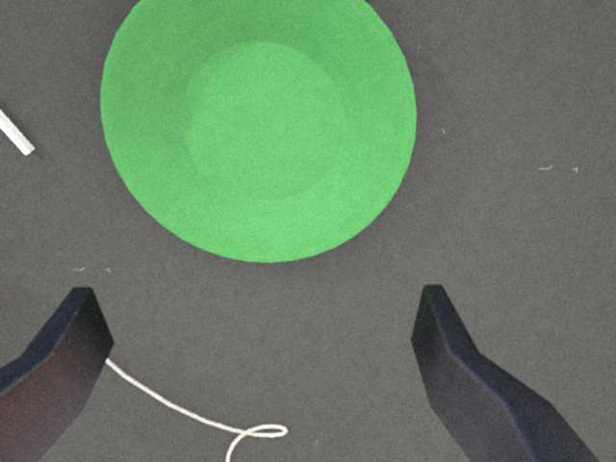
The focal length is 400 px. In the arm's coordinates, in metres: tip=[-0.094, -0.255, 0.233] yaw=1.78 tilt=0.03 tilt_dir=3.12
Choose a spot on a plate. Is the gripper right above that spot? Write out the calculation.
Plate: at (259, 121)
Spot straight below the gripper: (277, 139)
Gap right in the image ~ -0.010 m
Gap up in the image ~ 0.010 m
Image right, in the arm's axes = (cos(yaw), sin(yaw)) = (cos(1.78), sin(1.78)) = (-0.208, 0.978)
Image up, in the arm's axes = (-sin(yaw), cos(yaw)) = (-0.978, -0.208)
Move = gap right * image right + gap up * image up = -0.010 * (-0.208, 0.978) + 0.010 * (-0.978, -0.208) = (-0.008, -0.012) m
Goal = tip + move = (-0.094, -0.255) + (-0.008, -0.012) = (-0.102, -0.267) m
Length of the move = sqrt((-0.008)**2 + (-0.012)**2) = 0.014 m
Lined up (within 0.02 m)? 0.014 < 0.02, so yes
